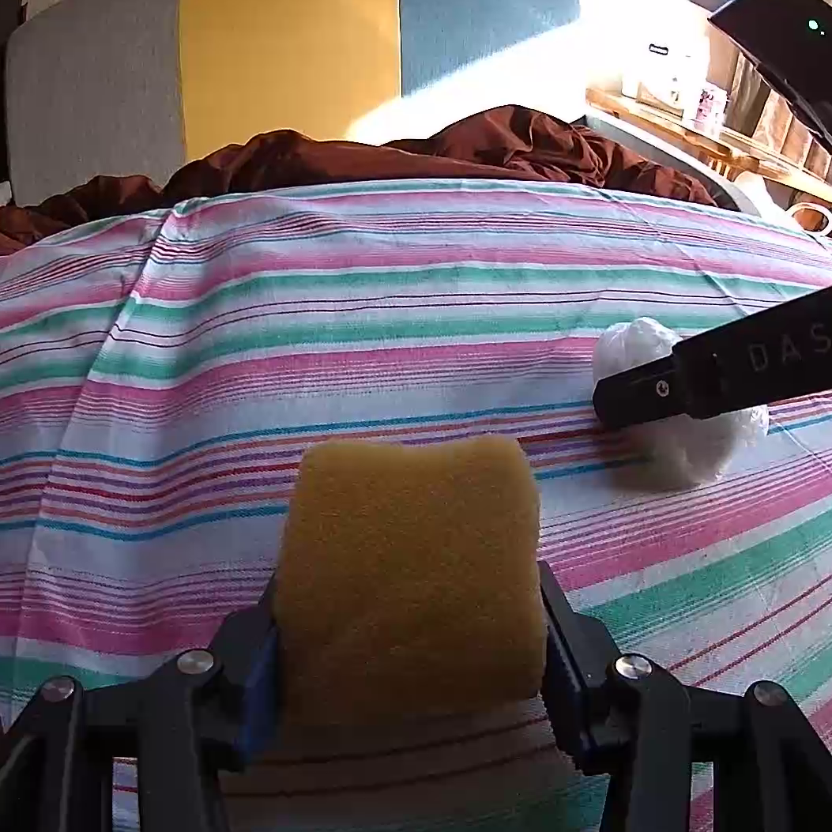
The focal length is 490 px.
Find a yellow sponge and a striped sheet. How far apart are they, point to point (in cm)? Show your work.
Yellow sponge: pixel (408, 606), depth ≈ 8.8 cm
Striped sheet: pixel (167, 359), depth ≈ 19.5 cm
Offset in the image plane ≈ 12.8 cm
Depth offset = 19.5 - 8.8 = 10.7 cm
Distance = √(offset in the image plane² + depth offset²) = √(12.8² + 10.7²) = 16.7 cm
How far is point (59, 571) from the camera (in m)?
0.118
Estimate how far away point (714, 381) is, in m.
0.091
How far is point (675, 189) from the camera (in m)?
0.516
